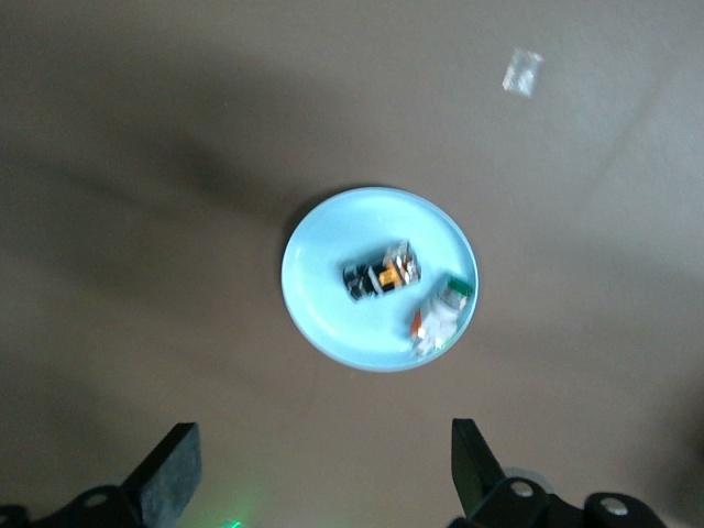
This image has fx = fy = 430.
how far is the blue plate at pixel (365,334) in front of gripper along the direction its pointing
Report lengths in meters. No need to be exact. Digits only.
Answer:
0.27
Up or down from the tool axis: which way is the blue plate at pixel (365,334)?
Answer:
down
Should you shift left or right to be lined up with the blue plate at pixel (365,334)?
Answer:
right
